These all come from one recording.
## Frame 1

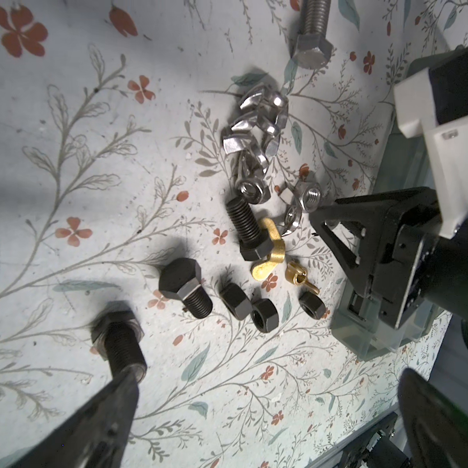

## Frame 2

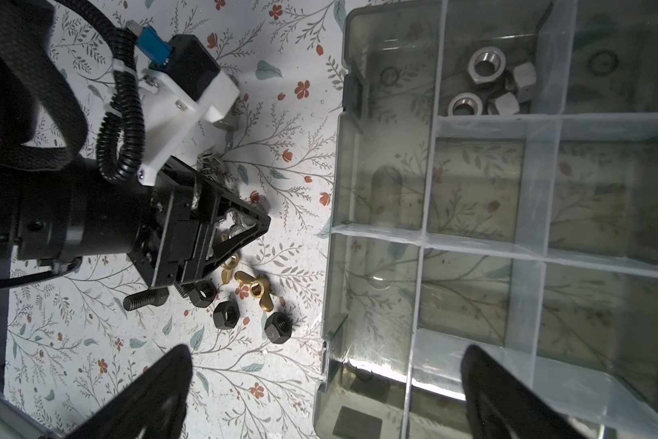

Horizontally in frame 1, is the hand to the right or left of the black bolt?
right
